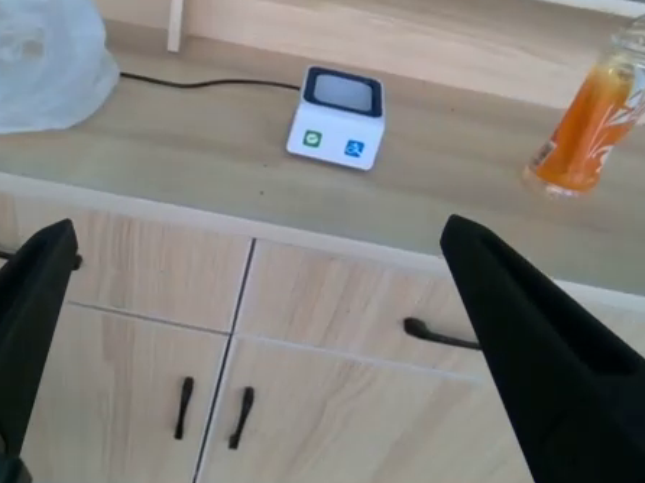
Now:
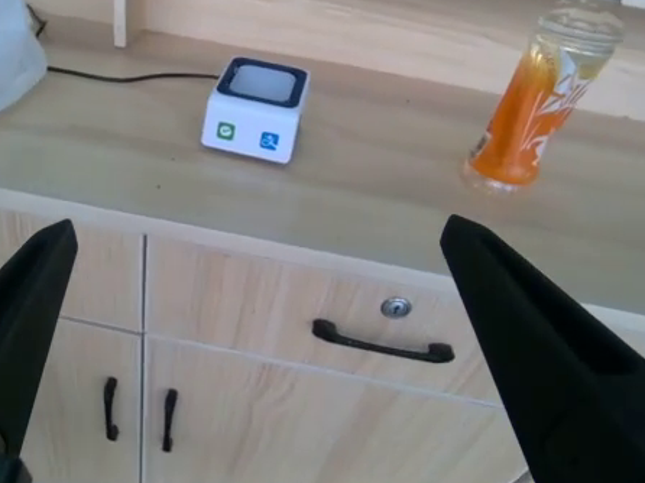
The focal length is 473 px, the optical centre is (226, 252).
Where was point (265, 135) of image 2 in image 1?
[350, 143]
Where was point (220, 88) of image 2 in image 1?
[307, 98]
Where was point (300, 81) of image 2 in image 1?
[376, 91]
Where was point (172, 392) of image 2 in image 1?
[250, 390]
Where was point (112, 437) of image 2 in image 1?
[179, 436]
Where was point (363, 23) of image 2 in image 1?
[410, 34]
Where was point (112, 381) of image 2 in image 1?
[189, 380]
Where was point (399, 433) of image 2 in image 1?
[465, 425]
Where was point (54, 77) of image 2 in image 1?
[123, 82]
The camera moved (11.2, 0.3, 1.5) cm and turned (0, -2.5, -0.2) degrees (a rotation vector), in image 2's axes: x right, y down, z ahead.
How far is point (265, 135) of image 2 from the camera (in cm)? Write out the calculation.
Same point in image 1: (350, 143)
Lens distortion: small
Without the rotation = (350, 143) rotated by (0, 2.5, 0.2) degrees = (373, 142)
Disparity in x = 373 - 265 = 108 px
Pixels from centre = 373 - 226 = 147 px
Depth = (focal length · move right - pixels from centre · move ahead) / disparity = (473 · 11.2 - 147 · 1.5) / 108 = (5297.6 - 220.5) / 108 = 5077.1 / 108 = 47.0 cm
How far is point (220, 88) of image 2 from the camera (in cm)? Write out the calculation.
Same point in image 1: (307, 98)
Lens distortion: small
Without the rotation = (307, 98) rotated by (0, 2.5, 0.2) degrees = (329, 97)
Disparity in x = 329 - 220 = 109 px
Pixels from centre = 329 - 226 = 103 px
Depth = (focal length · move right - pixels from centre · move ahead) / disparity = (473 · 11.2 - 103 · 1.5) / 109 = (5297.6 - 154.5) / 109 = 5143.1 / 109 = 47.2 cm
